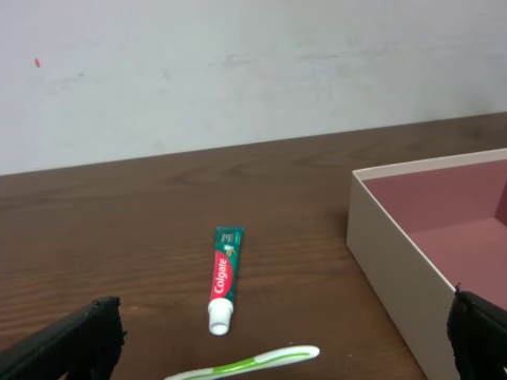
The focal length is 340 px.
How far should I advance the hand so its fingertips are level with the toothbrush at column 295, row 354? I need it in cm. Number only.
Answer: 10.8
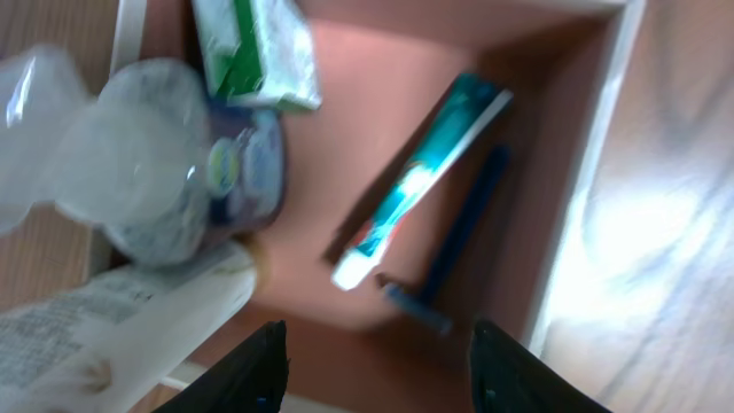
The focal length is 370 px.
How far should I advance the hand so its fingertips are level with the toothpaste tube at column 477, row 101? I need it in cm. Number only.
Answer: 14.9
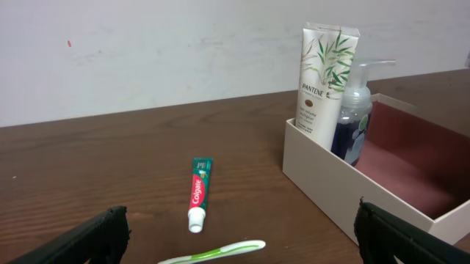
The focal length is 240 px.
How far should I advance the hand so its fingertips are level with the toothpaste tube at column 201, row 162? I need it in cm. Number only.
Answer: 25.4
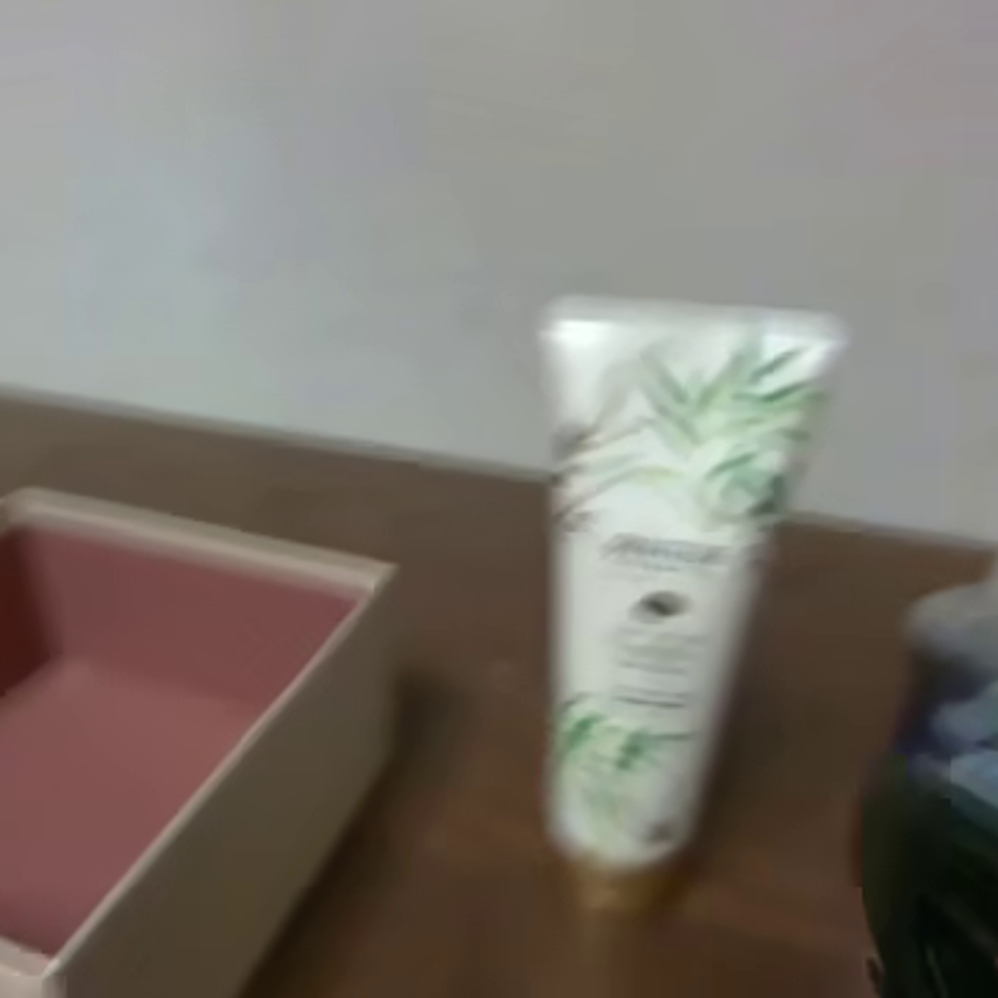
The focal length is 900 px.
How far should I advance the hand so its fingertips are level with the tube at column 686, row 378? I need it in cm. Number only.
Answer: 16.5
